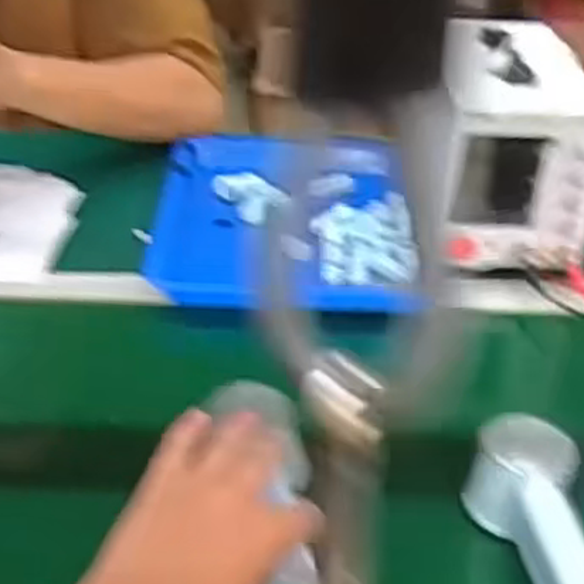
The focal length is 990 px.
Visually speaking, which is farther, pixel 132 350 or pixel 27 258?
pixel 132 350

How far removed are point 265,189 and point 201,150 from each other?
111mm

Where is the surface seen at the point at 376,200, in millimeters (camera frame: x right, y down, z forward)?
(85, -92, 1020)

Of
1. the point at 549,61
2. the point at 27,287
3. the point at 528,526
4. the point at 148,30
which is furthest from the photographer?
the point at 148,30

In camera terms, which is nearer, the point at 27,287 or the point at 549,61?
the point at 27,287

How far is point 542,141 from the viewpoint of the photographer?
85.7 cm

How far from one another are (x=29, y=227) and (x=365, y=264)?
328 mm

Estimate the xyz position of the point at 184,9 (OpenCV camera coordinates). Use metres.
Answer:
(-0.126, -0.330, 1.183)

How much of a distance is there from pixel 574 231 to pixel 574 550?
15.62 inches

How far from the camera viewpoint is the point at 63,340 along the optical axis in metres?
0.97

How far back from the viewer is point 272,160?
1102mm

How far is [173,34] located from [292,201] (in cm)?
30.0

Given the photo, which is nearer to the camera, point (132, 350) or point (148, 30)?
point (132, 350)

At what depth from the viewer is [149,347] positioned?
100.5 centimetres

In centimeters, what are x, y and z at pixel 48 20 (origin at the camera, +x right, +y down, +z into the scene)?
(-28.7, -31.9, 117.9)

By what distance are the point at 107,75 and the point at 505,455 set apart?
650mm

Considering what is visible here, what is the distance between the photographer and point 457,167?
861 millimetres

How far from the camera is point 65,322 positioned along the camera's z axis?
96.5 centimetres

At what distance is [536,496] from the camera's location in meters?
0.58

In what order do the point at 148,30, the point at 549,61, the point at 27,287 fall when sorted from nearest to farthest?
the point at 27,287 → the point at 549,61 → the point at 148,30

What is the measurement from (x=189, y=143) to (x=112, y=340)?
0.840 feet

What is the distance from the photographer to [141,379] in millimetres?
1007

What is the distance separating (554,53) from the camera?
971 millimetres
